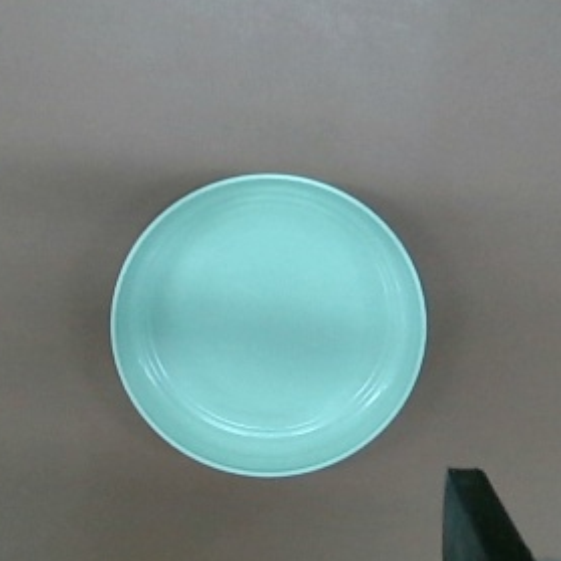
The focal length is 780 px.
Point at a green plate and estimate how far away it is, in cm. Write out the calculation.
Position in the image: (270, 298)
Edges: (111, 325), (425, 325)
Span in pixels = 425 - 111 = 314 px
True span: about 19.8 cm
Distance from the camera = focal length * true span / span in pixels = 780 * 19.8 / 314 = 49.2 cm
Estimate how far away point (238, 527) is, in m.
0.54
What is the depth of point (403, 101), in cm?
49.4
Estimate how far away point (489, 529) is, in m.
0.12
